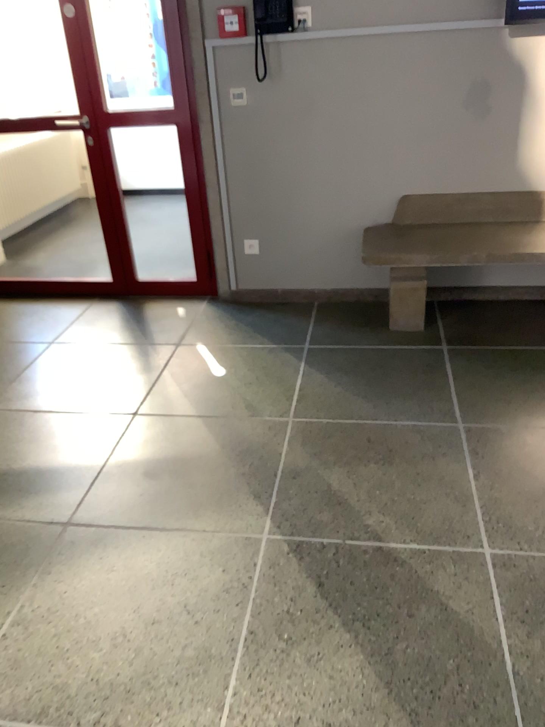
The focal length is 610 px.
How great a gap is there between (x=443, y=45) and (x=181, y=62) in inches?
52.4

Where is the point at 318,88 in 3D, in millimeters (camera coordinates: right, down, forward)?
(228, -1406, 3145)

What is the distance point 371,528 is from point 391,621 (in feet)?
1.19

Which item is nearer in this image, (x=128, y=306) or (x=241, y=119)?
(x=241, y=119)

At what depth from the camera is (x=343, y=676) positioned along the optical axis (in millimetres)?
1548

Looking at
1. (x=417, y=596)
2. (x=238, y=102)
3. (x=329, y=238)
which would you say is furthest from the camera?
(x=329, y=238)

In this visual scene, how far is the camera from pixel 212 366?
3.02 m

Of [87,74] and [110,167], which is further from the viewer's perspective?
[110,167]

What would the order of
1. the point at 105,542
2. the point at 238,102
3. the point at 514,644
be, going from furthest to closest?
the point at 238,102, the point at 105,542, the point at 514,644

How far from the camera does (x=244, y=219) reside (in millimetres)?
3549

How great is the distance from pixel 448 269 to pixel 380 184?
1.99ft

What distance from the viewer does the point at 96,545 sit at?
201 cm

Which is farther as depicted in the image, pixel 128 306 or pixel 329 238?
pixel 128 306

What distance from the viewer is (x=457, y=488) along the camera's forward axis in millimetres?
2143

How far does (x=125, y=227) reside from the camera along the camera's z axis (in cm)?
388

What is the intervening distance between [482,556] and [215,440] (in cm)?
111

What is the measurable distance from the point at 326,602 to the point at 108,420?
1.33 meters

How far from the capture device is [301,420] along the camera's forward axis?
101 inches

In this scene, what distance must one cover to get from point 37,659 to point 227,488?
2.67 ft

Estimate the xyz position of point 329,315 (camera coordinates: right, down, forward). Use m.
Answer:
(0.32, -0.26, 3.49)

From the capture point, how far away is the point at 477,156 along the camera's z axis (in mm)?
3182

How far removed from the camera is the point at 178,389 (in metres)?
2.85

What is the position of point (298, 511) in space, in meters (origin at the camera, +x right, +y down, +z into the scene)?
(0.08, 0.51, 2.09)
